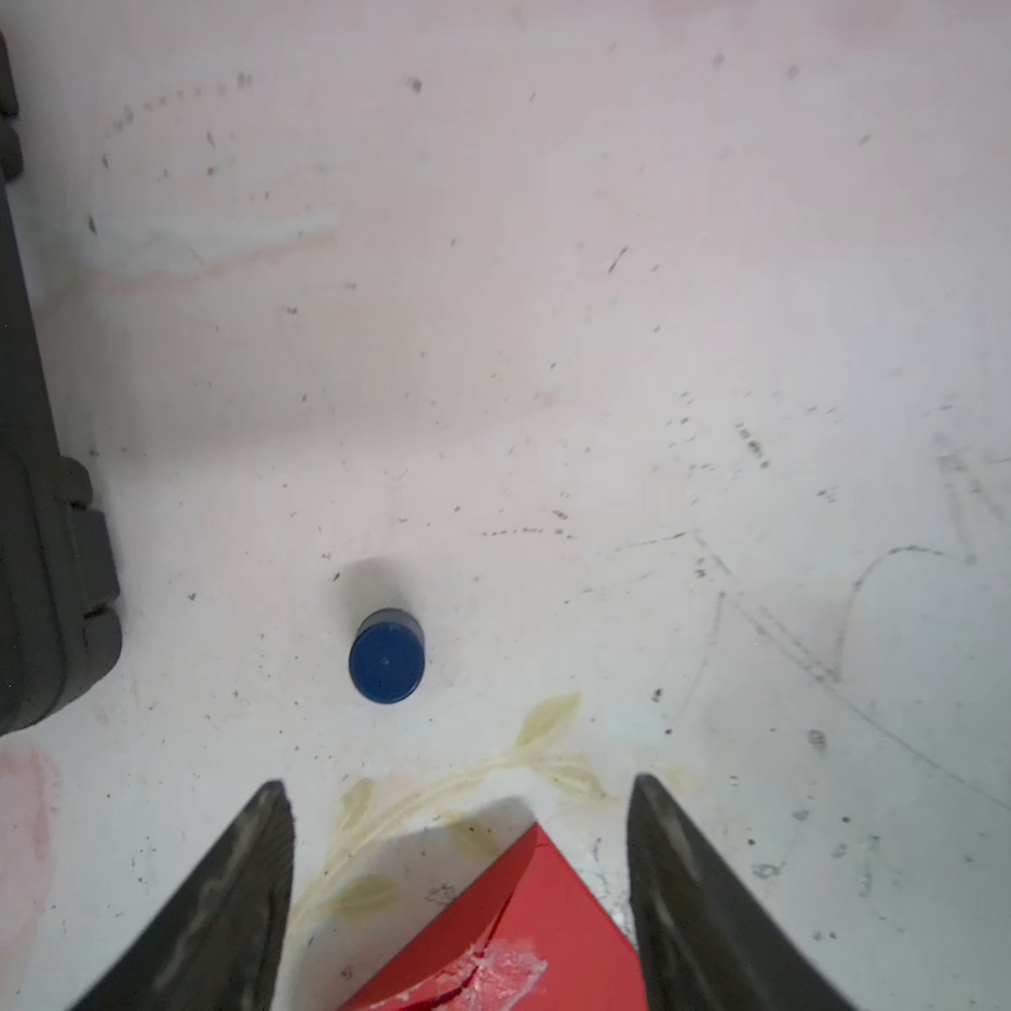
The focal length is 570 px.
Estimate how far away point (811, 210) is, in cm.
22.6
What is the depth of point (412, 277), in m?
0.21
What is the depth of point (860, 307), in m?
0.23
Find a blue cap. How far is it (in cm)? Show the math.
Position in the image: (387, 656)
Edge pixels: (349, 656), (425, 656)
Span in the image = 425 - 349 = 76 px
True span ≈ 2.5 cm
Depth = focal length × true span / span in the image = 570 × 2.5 / 76 = 18.8 cm
